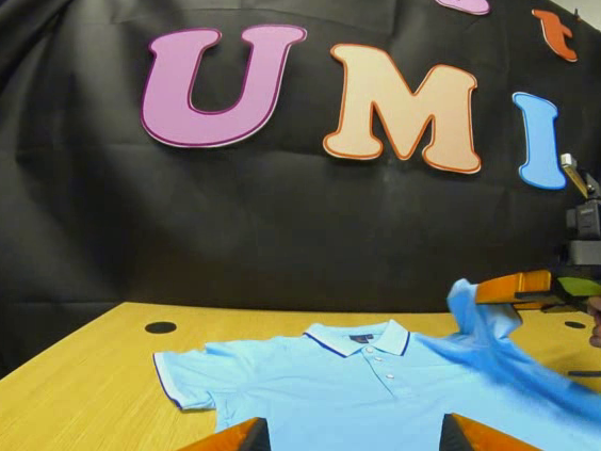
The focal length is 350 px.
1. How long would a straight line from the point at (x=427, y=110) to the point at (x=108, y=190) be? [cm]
They're about 66.0 centimeters apart.
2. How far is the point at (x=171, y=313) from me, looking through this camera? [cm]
56.7 centimeters from the camera.
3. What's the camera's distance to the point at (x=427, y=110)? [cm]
63.9 centimeters from the camera.
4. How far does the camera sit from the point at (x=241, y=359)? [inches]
The depth is 15.5 inches.
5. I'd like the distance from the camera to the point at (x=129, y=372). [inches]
About 13.0 inches.
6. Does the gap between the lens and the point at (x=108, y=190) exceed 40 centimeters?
Yep.
